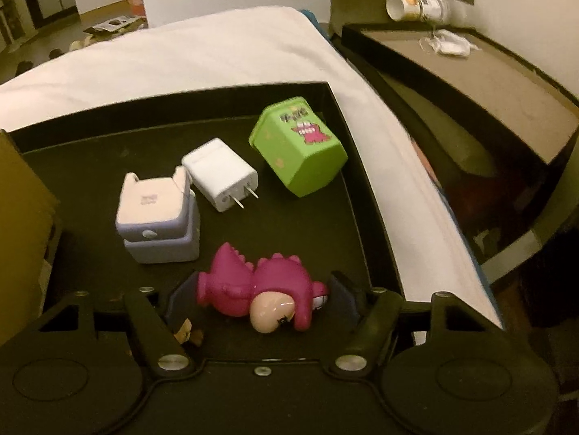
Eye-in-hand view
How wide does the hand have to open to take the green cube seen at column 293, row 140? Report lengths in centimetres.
4.6
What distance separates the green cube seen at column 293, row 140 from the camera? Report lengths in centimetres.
19.1
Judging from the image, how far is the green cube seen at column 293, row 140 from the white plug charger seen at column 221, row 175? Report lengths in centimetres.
5.6
